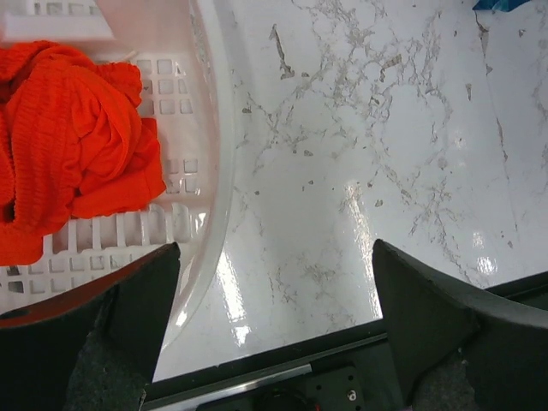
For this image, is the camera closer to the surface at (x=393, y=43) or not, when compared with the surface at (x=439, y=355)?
no

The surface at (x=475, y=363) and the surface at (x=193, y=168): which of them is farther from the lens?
The surface at (x=193, y=168) is deeper.

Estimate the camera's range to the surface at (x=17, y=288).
Approximately 0.362 meters.

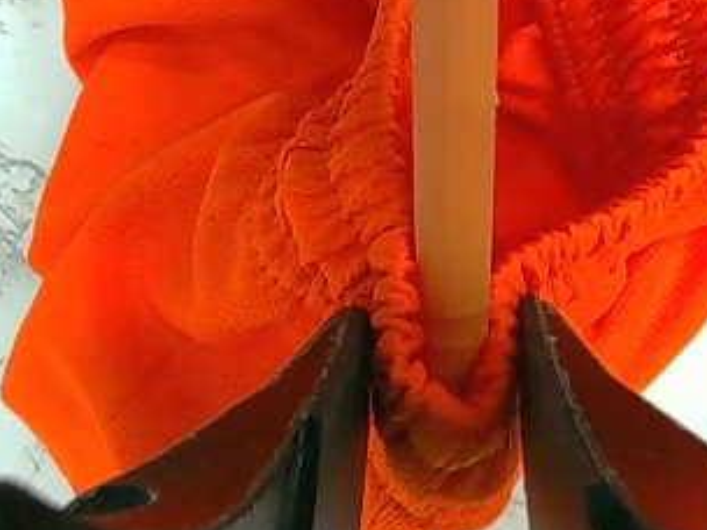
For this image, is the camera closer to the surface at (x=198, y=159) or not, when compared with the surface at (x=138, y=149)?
yes

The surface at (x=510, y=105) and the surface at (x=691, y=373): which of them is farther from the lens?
The surface at (x=691, y=373) is deeper.

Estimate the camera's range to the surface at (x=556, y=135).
Approximately 0.209 meters.

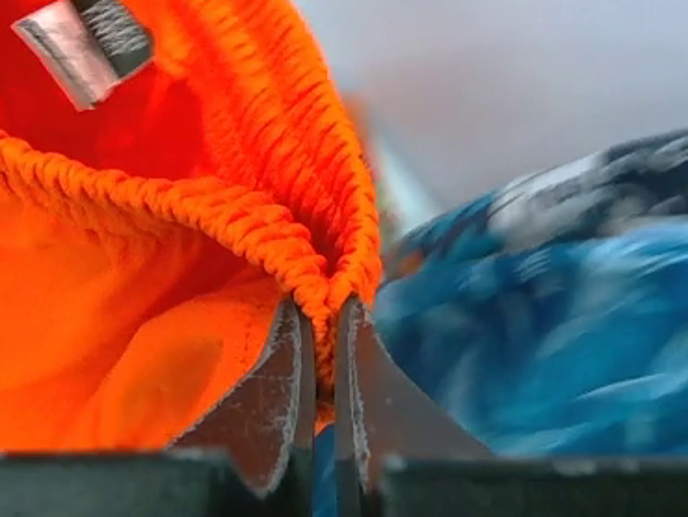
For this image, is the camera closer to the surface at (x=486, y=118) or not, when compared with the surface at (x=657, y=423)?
no

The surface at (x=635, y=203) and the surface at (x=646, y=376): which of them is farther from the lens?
The surface at (x=635, y=203) is deeper.

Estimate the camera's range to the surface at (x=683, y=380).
Approximately 0.262 meters.

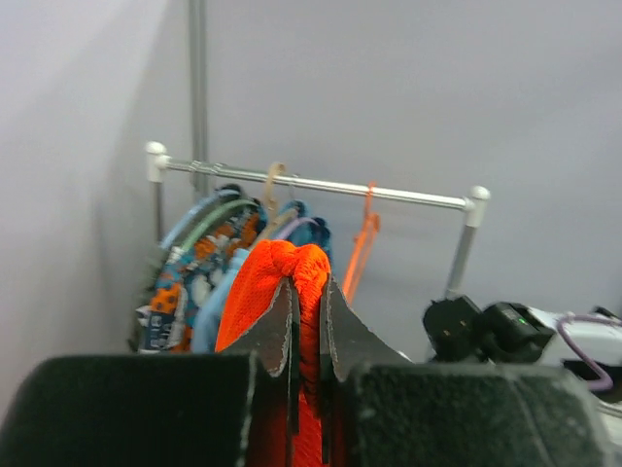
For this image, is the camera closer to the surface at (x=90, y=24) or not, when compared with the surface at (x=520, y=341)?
no

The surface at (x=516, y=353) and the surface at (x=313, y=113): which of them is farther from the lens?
The surface at (x=313, y=113) is deeper.

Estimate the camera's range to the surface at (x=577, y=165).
Approximately 0.750 meters.

